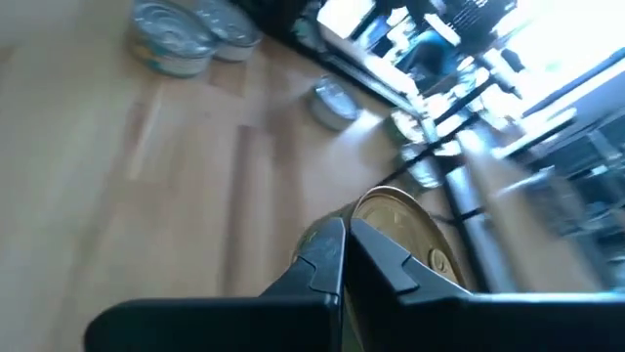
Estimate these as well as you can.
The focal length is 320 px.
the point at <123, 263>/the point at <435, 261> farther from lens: point at <123, 263>
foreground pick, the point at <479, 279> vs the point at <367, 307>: point at <367, 307>
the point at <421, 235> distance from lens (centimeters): 14.4
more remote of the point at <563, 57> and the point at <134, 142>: point at <563, 57>
